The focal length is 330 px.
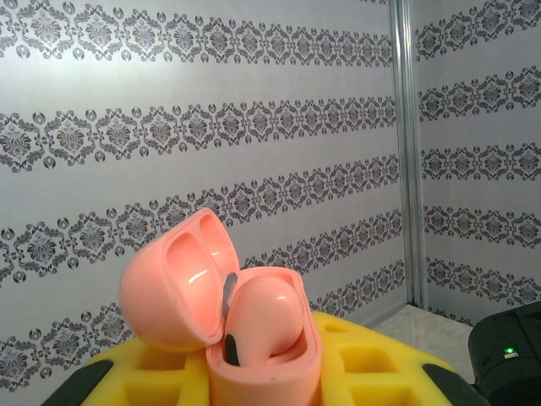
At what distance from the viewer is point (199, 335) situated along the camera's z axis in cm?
5.7

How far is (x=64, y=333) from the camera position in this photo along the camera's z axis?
443 millimetres

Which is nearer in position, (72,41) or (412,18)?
(72,41)

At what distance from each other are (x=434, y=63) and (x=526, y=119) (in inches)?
8.60

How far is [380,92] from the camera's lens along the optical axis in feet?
2.481

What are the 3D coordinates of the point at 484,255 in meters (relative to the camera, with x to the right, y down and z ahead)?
(0.476, 0.108, 0.713)

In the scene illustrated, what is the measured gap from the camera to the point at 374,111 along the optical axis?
74.8 cm

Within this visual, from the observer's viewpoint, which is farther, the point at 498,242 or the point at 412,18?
the point at 412,18

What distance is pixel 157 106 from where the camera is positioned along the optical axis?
0.491 meters

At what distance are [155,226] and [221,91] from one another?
241 millimetres

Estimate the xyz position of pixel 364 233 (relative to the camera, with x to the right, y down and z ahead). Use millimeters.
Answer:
(229, 64, 761)

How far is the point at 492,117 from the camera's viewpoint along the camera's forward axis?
25.48 inches

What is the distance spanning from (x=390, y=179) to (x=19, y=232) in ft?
2.381

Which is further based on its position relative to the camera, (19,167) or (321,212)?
(321,212)

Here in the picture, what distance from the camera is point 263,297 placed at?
6.2 cm

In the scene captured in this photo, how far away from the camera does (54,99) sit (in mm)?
419

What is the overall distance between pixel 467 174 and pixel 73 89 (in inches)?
29.37

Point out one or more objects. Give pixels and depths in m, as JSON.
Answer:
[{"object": "open salmon-pink charging case", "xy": [270, 355], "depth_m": 0.063}]
